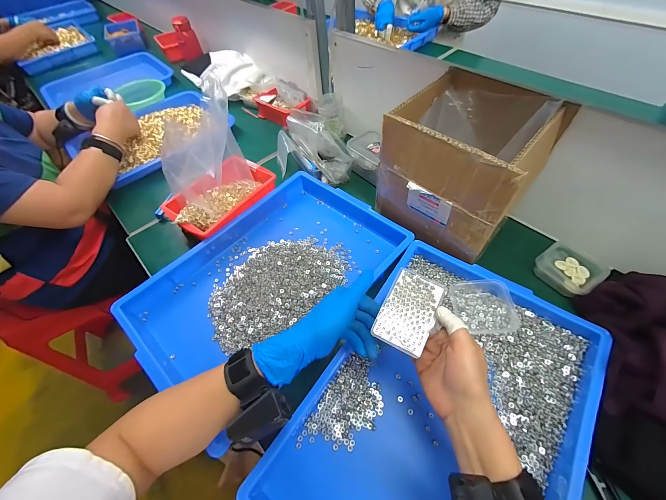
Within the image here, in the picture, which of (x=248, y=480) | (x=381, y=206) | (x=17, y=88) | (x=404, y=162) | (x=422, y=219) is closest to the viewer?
(x=248, y=480)

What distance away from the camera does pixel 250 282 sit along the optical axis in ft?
1.61

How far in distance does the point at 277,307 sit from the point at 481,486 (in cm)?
32.0

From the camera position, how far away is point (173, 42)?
1066 millimetres

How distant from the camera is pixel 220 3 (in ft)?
2.85

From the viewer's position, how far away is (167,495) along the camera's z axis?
1043 mm

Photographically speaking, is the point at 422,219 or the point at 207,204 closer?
the point at 422,219

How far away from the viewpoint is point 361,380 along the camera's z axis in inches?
15.59

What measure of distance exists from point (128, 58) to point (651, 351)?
1644mm

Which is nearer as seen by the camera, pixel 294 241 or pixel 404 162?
pixel 404 162

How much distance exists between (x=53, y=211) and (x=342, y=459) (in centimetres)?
68.4

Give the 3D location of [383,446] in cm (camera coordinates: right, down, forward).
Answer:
(6.4, 24.7, 35.4)

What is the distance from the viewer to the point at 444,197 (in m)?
0.42

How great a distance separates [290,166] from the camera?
25.55 inches

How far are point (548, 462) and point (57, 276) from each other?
3.320 ft

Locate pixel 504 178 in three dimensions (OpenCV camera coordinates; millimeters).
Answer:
(202, -84, 331)

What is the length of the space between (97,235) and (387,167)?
0.78m

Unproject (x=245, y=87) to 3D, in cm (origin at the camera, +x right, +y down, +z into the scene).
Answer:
(-26.2, -49.0, 84.6)

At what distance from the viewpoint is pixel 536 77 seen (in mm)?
1056

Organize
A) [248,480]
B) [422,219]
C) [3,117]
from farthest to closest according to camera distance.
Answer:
[3,117], [422,219], [248,480]

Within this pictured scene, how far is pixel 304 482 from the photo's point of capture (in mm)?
337

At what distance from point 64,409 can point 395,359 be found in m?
1.65
